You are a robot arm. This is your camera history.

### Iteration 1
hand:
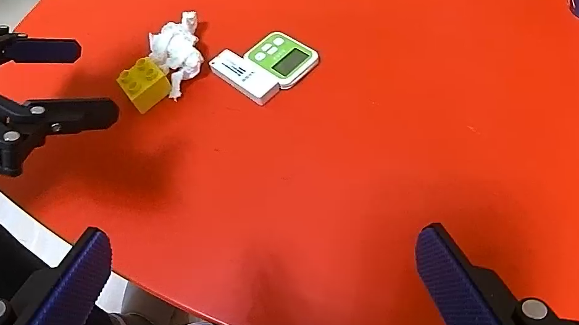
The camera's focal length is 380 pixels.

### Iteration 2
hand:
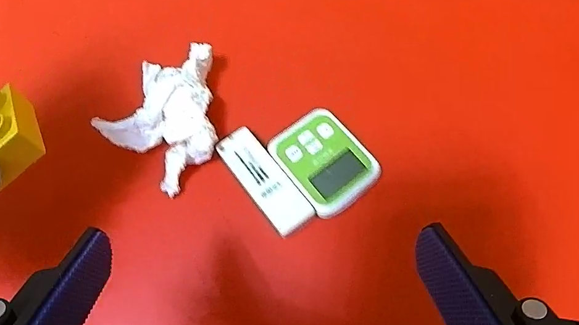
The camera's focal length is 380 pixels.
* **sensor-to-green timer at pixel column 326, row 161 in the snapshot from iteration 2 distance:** 18.2 centimetres
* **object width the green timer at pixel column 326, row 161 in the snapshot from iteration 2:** 3.8 centimetres
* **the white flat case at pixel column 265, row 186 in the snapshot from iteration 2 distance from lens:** 17.8 centimetres
